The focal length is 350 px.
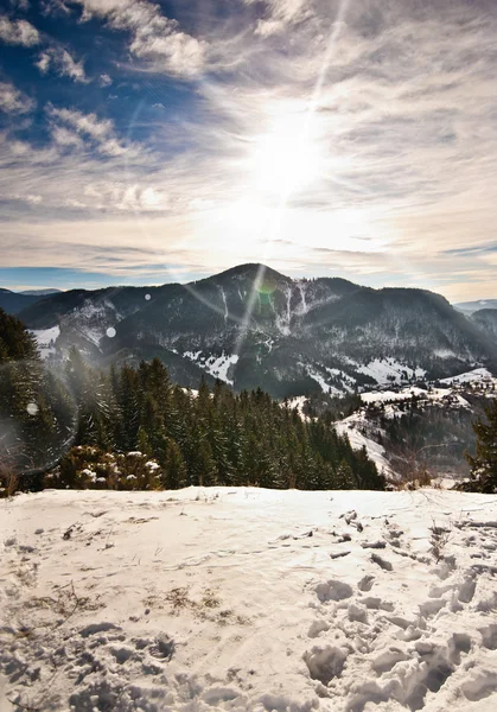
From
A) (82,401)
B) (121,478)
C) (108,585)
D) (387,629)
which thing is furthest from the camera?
(82,401)

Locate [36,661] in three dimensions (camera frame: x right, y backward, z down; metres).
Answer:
(-2.82, -4.70, 4.06)

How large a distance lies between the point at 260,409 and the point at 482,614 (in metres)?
67.8

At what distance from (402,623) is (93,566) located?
5829 millimetres

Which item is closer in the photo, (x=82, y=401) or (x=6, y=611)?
(x=6, y=611)

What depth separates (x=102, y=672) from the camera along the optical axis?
448 centimetres

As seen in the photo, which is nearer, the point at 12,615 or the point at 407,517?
the point at 12,615

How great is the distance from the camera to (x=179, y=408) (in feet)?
151

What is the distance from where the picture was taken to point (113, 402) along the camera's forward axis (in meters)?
38.8

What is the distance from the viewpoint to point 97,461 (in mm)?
21984

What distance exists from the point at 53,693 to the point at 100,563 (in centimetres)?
328

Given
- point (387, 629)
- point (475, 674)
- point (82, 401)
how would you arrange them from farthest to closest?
1. point (82, 401)
2. point (387, 629)
3. point (475, 674)

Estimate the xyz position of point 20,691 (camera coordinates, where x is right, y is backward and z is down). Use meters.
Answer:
(-2.74, -4.25, 4.03)

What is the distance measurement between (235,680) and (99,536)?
5.72 meters

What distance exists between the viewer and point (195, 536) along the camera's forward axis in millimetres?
8648

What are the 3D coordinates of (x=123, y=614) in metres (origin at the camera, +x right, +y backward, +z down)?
(-1.96, -5.57, 4.07)

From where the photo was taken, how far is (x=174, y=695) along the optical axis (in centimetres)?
413

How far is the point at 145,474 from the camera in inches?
823

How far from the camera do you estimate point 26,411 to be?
2567 centimetres

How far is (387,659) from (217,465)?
122 ft

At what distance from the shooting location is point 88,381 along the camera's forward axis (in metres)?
35.8

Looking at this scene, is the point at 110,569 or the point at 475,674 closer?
the point at 475,674

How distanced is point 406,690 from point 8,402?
27.9 metres
